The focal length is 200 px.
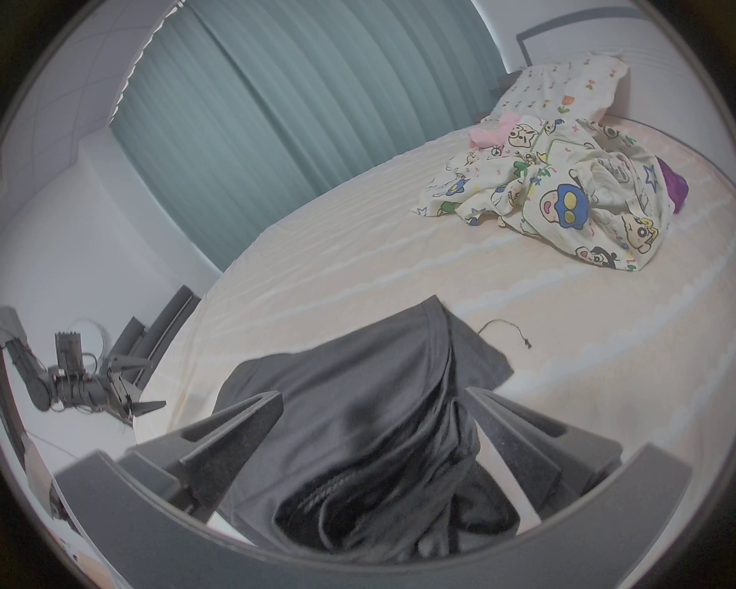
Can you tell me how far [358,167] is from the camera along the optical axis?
129.2 cm

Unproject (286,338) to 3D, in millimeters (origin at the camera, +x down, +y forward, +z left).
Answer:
(62, 272, 116)

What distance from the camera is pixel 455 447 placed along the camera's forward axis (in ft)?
0.297

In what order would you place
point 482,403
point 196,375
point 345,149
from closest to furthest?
point 482,403
point 196,375
point 345,149

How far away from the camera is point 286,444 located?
0.137 m

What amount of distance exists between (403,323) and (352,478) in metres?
0.124

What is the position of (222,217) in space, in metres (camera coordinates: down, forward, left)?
(-0.763, 1.627, 1.438)

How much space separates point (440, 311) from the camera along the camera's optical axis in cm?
16.3

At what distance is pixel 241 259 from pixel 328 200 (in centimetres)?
61.5

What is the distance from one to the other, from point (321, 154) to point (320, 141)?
0.092 meters

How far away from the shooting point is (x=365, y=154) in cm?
122.2

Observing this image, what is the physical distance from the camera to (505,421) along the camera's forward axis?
0.181 ft

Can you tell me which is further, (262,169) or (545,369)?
(262,169)

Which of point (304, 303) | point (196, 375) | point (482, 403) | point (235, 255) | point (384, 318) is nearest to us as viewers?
point (482, 403)

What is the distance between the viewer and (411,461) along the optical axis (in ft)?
0.312

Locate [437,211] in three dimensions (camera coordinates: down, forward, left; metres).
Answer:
(-0.131, 0.291, -0.111)

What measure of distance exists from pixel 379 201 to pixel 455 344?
448 mm

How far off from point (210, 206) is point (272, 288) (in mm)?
1931

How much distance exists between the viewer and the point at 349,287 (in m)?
0.280

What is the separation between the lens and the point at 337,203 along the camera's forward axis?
28.46 inches

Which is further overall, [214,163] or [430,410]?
[214,163]

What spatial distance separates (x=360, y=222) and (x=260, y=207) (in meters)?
1.569

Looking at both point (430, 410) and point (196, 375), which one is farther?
point (196, 375)
